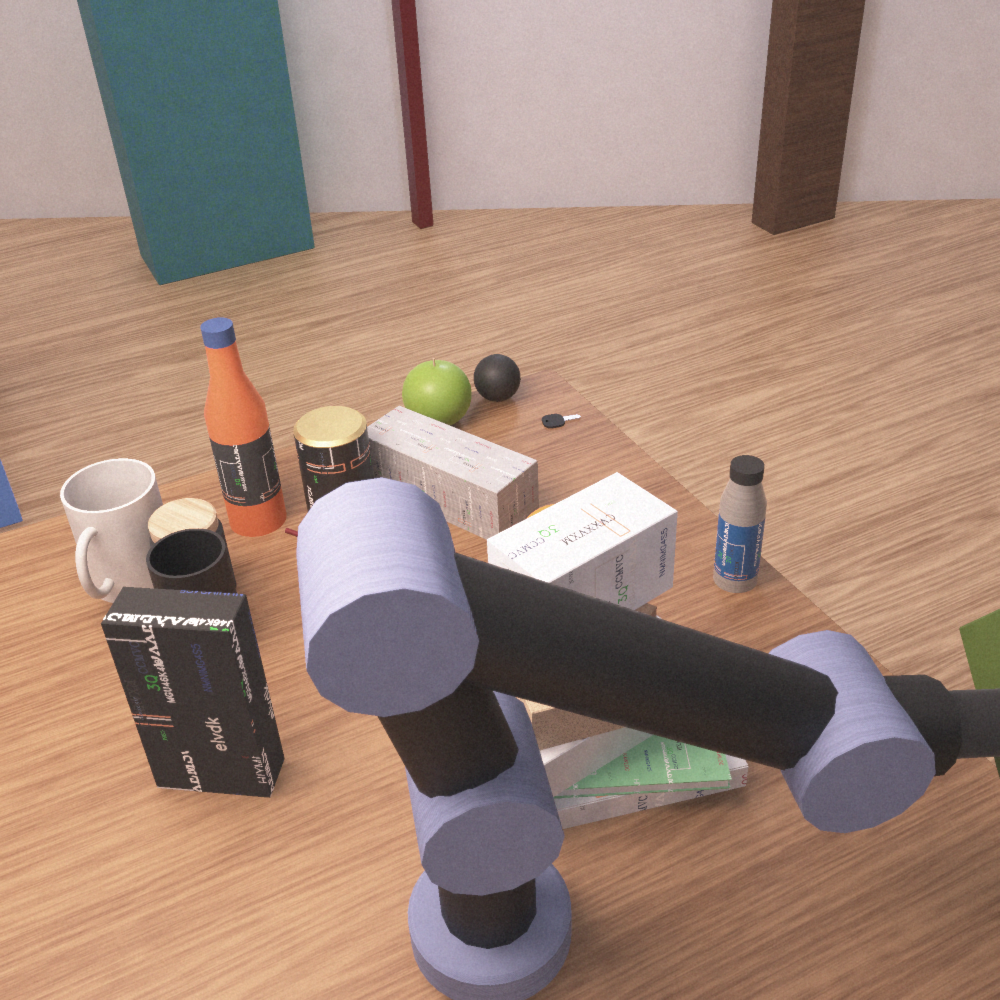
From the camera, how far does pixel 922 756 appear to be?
684 mm

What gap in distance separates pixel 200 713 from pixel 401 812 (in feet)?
0.573

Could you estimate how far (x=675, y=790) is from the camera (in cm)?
87.0

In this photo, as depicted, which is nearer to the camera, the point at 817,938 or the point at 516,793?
the point at 516,793

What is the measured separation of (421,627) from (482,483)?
57.3 cm

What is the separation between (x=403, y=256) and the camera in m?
3.324

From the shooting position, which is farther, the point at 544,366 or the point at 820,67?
the point at 820,67

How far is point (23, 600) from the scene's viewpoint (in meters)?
1.119

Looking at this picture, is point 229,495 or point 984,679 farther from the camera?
point 229,495

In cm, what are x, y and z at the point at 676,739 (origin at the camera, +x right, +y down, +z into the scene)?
(10.4, 14.1, 67.3)

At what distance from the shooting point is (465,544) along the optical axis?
1.159 meters

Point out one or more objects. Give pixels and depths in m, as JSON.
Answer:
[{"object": "box", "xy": [596, 544], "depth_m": 0.785}, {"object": "bottle", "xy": [740, 526], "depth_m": 1.035}]

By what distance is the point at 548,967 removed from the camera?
0.760 meters

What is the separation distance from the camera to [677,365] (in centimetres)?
276.0

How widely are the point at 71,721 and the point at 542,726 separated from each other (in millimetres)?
435

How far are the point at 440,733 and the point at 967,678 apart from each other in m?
1.522

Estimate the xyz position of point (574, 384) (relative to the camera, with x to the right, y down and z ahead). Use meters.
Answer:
(0.177, -0.275, 2.710)

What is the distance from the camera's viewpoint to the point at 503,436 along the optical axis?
1.314 metres
